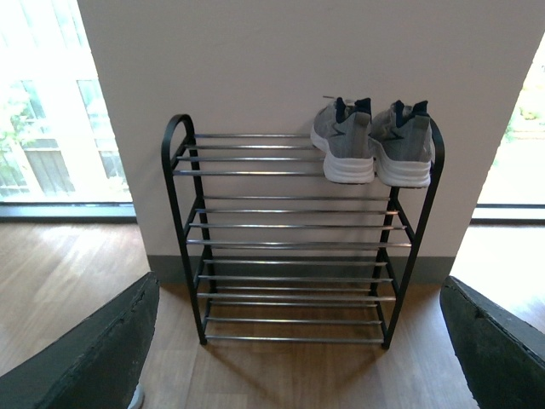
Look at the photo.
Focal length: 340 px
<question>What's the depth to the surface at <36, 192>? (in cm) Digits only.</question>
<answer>139.3</answer>
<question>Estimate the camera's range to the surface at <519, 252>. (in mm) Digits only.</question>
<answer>1266</answer>
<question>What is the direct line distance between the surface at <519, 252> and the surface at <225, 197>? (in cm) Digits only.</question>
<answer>116.2</answer>
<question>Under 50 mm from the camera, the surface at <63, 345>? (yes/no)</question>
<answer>no</answer>
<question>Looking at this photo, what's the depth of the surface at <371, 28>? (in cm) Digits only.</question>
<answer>56.7</answer>
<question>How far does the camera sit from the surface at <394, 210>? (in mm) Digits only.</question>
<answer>771</answer>
